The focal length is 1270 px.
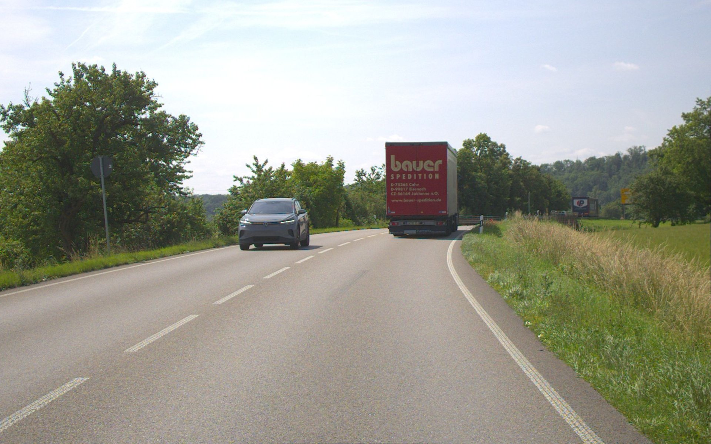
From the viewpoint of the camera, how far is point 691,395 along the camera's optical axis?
30.9ft

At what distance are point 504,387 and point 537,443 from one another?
230cm

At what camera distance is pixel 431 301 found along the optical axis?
1886 centimetres

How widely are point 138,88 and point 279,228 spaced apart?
9196mm

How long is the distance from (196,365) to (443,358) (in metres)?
2.34

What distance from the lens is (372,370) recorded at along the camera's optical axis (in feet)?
36.7

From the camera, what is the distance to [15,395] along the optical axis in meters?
9.74

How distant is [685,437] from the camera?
26.0ft

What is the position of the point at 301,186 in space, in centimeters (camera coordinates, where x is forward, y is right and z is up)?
(7470, -300, 184)

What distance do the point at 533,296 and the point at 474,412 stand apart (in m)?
10.3

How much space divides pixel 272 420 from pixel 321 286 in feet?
43.4

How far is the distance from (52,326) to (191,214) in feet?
166

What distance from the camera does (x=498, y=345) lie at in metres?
13.2

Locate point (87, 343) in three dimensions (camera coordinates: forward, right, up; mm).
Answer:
(13204, -2765, -1309)

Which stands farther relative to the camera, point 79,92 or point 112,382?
point 79,92

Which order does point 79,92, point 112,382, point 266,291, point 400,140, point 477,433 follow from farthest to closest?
1. point 400,140
2. point 79,92
3. point 266,291
4. point 112,382
5. point 477,433

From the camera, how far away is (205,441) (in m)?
7.82

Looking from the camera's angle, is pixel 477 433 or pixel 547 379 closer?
pixel 477 433

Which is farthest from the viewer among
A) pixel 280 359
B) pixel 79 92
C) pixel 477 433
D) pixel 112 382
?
pixel 79 92

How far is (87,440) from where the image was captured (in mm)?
7950

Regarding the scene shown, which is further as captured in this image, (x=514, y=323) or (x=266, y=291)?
(x=266, y=291)

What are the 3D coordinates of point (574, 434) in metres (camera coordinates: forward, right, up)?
(8.24, 1.44, -1.40)

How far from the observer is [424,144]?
169 ft
